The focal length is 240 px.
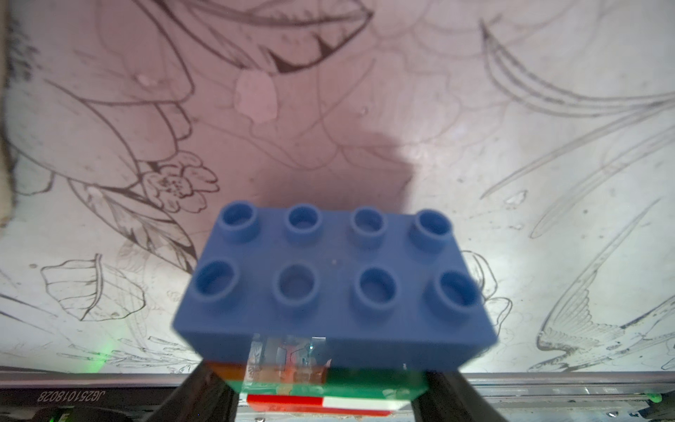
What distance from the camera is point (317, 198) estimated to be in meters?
0.08

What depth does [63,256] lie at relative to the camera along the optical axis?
99 mm

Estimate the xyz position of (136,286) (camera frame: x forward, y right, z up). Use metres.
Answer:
(0.113, -0.091, -0.035)

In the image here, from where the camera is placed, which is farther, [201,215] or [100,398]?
[100,398]

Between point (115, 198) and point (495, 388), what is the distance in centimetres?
29.5

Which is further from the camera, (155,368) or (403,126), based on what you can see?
(155,368)

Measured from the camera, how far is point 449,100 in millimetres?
64

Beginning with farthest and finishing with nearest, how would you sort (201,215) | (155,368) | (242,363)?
(155,368) → (201,215) → (242,363)

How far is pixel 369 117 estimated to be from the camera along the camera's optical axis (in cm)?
6.6

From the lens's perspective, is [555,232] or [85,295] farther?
[85,295]

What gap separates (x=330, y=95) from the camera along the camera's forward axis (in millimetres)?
63

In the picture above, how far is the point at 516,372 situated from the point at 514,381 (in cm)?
1.5

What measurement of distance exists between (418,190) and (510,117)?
0.03 m

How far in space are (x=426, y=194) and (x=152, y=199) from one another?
0.312 feet

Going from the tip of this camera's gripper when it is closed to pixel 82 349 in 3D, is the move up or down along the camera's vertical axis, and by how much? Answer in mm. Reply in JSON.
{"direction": "down", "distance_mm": 36}

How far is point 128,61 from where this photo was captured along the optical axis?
58 millimetres

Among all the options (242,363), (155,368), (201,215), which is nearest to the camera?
(242,363)

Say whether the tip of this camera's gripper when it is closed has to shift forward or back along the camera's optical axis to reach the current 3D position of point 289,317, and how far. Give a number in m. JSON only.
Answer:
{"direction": "back", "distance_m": 0.045}

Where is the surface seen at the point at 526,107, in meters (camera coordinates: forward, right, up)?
(0.065, 0.055, 0.026)

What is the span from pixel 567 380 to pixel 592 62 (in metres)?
0.26

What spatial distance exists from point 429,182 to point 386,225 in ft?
0.09

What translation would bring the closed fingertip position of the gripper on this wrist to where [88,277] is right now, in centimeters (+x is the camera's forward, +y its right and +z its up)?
(1.3, -10.9, 2.0)

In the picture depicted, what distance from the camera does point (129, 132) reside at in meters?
0.07

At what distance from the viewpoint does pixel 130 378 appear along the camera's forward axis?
18.3cm

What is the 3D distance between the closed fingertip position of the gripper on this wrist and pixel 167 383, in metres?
0.18

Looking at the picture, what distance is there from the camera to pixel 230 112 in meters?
0.07

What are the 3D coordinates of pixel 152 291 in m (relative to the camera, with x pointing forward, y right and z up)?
(0.115, -0.085, -0.038)
